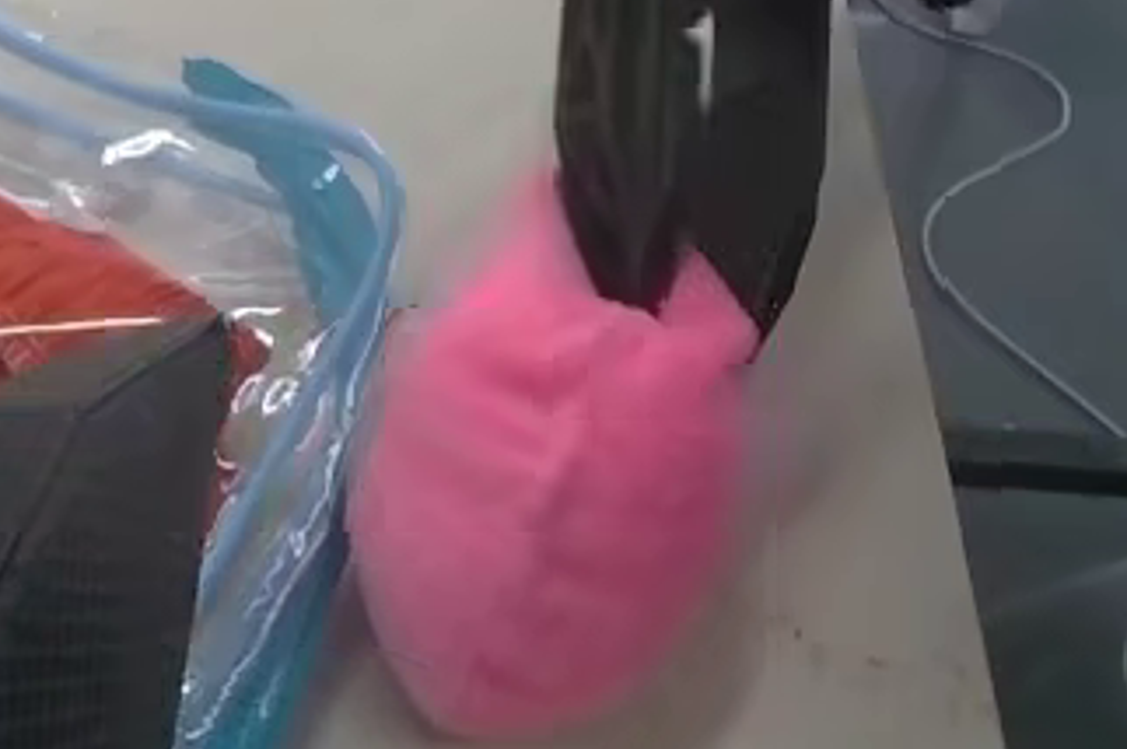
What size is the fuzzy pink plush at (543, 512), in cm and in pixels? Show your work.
Actual size ≈ 6.6 cm
Endpoints: (479, 736), (604, 302)
Size in pixels = √((604 - 479)² + (736 - 302)²) = 452 px
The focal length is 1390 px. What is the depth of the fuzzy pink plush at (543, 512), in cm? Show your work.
Depth = focal length · actual size / size in pixels = 1390 · 6.6 / 452 = 20.3 cm
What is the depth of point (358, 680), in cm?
20.6
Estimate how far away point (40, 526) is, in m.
0.07
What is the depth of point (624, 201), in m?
0.21
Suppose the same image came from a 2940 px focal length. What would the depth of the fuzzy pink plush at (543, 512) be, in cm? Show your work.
Depth = focal length · actual size / size in pixels = 2940 · 6.6 / 452 = 42.9 cm
